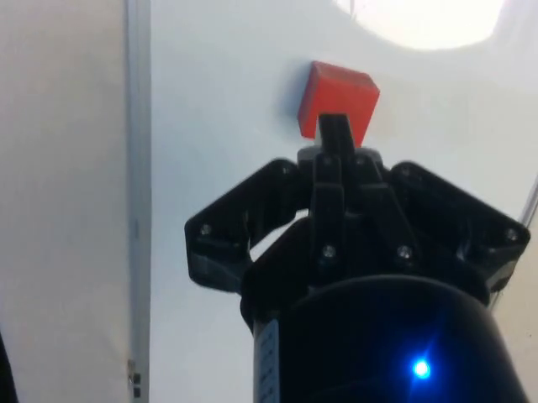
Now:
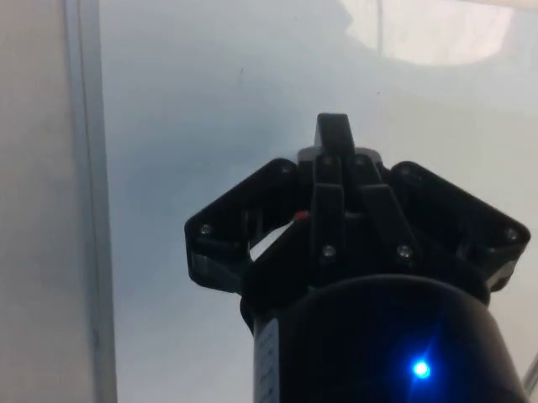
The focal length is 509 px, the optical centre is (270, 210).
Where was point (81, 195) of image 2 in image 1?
[129, 96]
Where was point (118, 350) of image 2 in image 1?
[153, 241]
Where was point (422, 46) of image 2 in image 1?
out of view
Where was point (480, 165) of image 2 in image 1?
[446, 72]
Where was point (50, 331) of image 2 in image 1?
[97, 222]
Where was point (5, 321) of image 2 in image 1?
[61, 213]
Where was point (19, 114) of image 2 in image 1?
[85, 25]
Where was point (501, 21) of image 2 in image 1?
out of view
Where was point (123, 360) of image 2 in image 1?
[156, 251]
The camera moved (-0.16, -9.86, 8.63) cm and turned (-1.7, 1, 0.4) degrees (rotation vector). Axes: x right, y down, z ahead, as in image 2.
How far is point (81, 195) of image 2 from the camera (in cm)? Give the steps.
Match in image 1: (129, 96)
Lens distortion: small
Corrected for the turn = (129, 96) rotated by (1.7, -1, -0.4) degrees = (117, 80)
Shift in y = 80 − 195 = -115 px
Pixels from centre = 80 − 210 = -130 px
Depth = (focal length × move down − pixels from centre × move ahead) ÷ shift = (509 × (-9.86) − (-130) × 8.63) ÷ (-115) = (-5018.74 − (-1121.9)) ÷ (-115) = -3896.84 ÷ (-115) = 33.9 cm
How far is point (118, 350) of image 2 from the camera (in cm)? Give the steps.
Match in image 1: (153, 241)
Lens distortion: small
Corrected for the turn = (153, 241) rotated by (1.7, -1, -0.4) degrees = (144, 227)
Shift in y = 227 − 350 = -123 px
Pixels from centre = 227 − 210 = 17 px
Depth = (focal length × move down − pixels from centre × move ahead) ÷ shift = (509 × (-9.86) − 17 × 8.63) ÷ (-123) = (-5018.74 − 146.71) ÷ (-123) = -5165.45 ÷ (-123) = 42.0 cm
